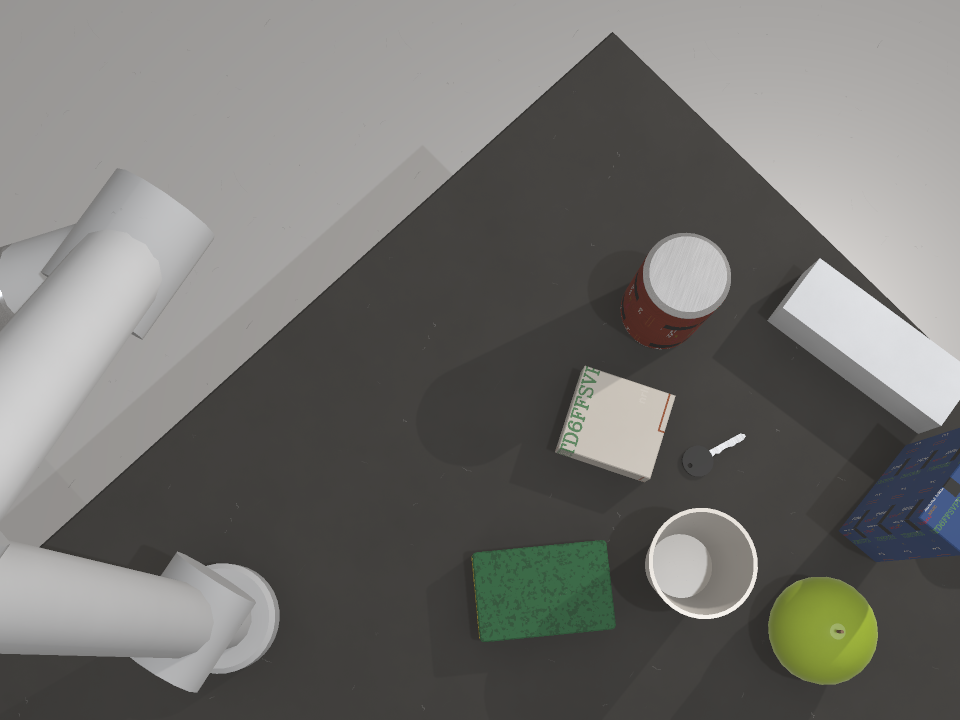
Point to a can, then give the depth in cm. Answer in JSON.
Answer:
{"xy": [675, 290], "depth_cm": 90.3}

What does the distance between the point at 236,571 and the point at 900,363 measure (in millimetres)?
547

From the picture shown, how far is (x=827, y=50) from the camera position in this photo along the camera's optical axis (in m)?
1.970

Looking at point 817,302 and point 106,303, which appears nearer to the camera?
point 106,303

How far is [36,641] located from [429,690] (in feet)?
1.554

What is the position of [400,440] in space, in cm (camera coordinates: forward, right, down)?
(99.7, -6.5, 6.6)

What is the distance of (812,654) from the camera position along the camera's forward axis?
2.980ft

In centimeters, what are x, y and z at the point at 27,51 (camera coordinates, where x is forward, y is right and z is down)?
(192.3, -71.1, -48.5)

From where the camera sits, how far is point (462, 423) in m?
1.002

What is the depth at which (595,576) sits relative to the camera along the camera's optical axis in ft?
3.136

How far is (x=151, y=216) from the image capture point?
0.633 meters

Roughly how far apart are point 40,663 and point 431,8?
1312 mm

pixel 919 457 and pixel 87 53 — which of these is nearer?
pixel 919 457

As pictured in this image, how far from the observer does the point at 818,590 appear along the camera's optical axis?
0.923m

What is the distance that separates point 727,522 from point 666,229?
0.266 metres

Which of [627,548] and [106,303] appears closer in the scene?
[106,303]

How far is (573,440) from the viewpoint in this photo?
972mm

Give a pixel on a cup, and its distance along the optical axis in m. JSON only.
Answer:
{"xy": [702, 563], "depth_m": 0.983}

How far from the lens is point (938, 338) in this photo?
1.885 meters
